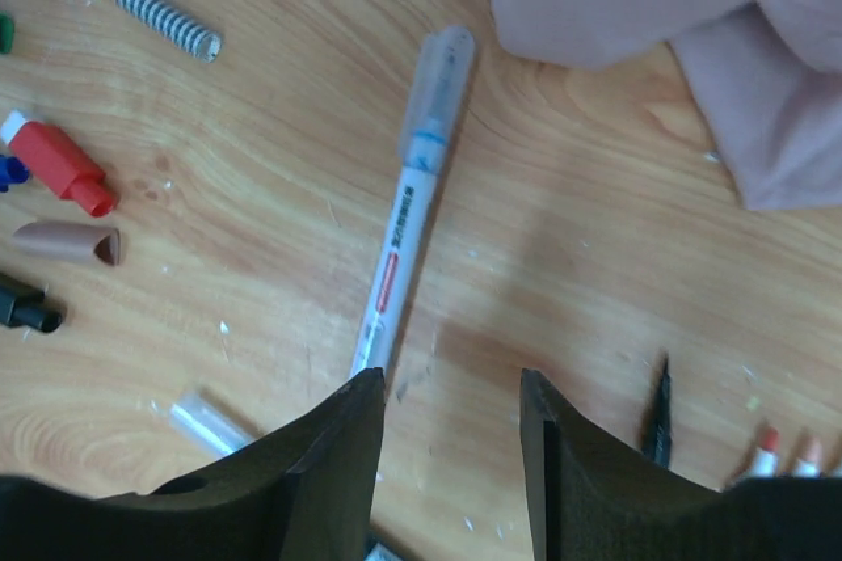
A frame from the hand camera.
I need the approach-axis distance from the fingertips to the white marker seen at 445,59. (in centimeters)
8.8cm
I need the approach-axis distance from the fingertips to the small spring. (in centimeters)
9.9cm
How far apart sideways are the gripper tips and the white marker seen at 445,59, and in what direction? (in centimeters)
Left: 0.3cm
Do I correct left or right to get aligned with the small spring?
Left
